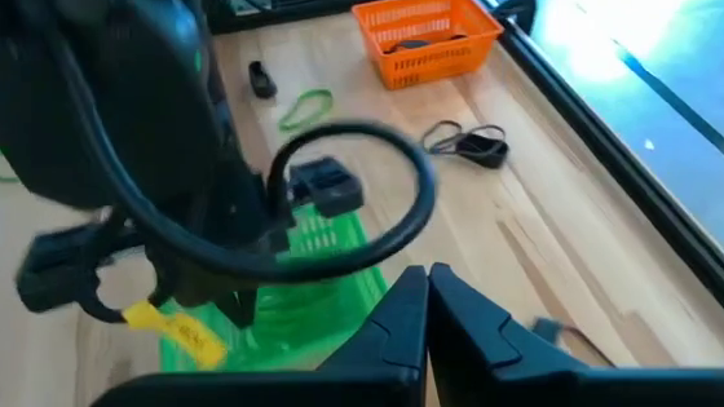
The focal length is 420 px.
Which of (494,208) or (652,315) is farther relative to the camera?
(494,208)

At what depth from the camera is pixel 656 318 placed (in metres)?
0.322

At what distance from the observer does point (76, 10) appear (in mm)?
118

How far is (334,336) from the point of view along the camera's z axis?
0.317 m

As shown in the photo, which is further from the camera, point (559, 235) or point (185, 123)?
point (559, 235)

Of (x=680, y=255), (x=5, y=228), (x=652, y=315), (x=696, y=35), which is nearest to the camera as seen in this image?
(x=652, y=315)

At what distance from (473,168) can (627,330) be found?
201mm

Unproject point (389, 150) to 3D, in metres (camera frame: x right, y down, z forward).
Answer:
(0.031, -0.056, 0.448)

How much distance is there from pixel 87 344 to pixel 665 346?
0.451m

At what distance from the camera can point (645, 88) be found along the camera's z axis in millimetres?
1786

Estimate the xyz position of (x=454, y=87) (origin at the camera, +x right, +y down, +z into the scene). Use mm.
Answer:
(113, -141, 505)

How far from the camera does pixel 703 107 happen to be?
1.697 meters

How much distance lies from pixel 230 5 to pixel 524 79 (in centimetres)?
40.4

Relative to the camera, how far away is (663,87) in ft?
5.863

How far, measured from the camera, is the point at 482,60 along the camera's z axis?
19.94 inches

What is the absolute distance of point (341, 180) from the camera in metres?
0.258

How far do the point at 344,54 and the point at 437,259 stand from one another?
0.318 metres

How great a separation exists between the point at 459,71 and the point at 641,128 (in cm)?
153.4

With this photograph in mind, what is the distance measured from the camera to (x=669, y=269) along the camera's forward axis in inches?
13.65

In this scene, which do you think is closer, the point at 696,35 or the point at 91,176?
the point at 91,176

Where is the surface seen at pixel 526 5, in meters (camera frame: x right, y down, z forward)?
(0.226, -0.271, 0.562)

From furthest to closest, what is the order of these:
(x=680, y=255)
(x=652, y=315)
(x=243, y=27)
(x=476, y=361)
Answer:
1. (x=243, y=27)
2. (x=680, y=255)
3. (x=652, y=315)
4. (x=476, y=361)

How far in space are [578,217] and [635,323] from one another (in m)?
0.106
